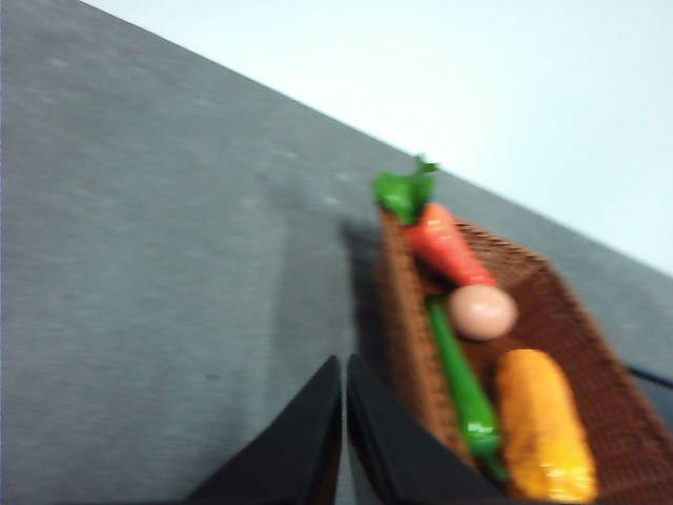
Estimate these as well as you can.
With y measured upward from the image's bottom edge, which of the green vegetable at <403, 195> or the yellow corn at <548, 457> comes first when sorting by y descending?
The green vegetable
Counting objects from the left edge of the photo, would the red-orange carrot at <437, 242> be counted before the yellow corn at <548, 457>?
Yes
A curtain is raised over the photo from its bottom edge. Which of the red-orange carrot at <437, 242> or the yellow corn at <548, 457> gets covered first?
The yellow corn
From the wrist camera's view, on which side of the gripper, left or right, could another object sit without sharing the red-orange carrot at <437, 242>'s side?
Left
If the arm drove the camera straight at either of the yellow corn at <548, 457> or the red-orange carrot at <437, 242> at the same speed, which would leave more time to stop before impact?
The red-orange carrot
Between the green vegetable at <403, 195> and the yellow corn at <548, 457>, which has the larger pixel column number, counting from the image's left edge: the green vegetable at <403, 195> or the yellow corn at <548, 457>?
The yellow corn
